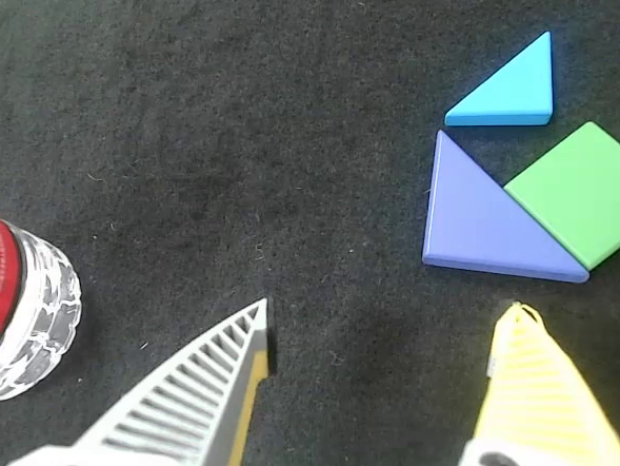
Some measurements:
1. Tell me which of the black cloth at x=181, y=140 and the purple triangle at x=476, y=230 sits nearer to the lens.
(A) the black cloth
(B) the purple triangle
B
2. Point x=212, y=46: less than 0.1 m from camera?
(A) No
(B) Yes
A
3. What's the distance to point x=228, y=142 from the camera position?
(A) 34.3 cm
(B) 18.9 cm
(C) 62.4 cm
B
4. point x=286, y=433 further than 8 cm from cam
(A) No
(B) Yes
B
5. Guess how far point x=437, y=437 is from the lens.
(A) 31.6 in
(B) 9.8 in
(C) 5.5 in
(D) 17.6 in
C
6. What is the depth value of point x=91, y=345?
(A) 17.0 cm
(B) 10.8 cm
A
